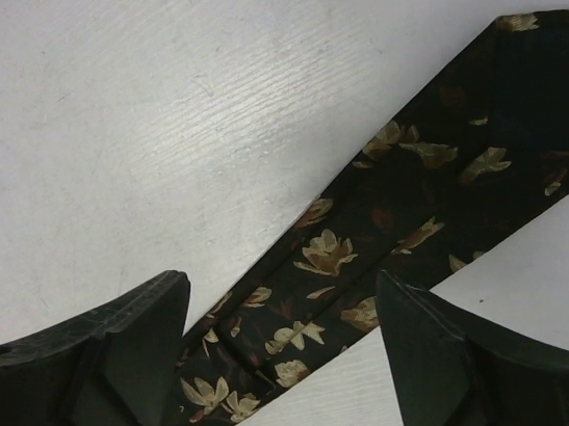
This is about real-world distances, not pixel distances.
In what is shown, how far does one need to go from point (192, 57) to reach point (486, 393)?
183 mm

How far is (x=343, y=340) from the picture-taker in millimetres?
221

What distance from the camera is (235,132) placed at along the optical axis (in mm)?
203

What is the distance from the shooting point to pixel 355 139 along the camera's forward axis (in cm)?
19.2

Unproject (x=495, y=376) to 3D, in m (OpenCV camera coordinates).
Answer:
(0.032, 0.025, 0.062)

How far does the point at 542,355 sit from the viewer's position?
66 mm

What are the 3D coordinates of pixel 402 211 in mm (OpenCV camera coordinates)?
(55, -1, 191)

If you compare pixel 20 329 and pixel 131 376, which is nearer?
pixel 131 376

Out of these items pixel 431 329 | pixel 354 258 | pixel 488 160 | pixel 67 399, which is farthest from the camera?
pixel 354 258

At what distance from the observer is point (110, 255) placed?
0.796ft

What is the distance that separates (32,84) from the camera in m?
0.22

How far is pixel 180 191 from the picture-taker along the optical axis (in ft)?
0.72

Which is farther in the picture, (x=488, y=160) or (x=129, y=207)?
(x=129, y=207)

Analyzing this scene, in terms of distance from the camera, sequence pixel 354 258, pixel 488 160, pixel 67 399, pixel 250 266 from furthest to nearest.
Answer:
pixel 250 266, pixel 354 258, pixel 488 160, pixel 67 399

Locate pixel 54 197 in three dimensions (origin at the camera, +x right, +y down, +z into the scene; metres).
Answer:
(-0.135, -0.009, 0.237)

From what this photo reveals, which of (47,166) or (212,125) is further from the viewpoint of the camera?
(47,166)

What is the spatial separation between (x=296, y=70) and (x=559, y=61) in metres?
0.11

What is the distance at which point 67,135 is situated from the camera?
8.74 inches

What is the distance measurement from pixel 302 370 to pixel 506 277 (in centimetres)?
11.8

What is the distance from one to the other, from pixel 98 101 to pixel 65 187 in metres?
0.06

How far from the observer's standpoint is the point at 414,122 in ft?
0.58

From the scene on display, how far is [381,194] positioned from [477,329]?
4.38 inches

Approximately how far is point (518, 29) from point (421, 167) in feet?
0.21
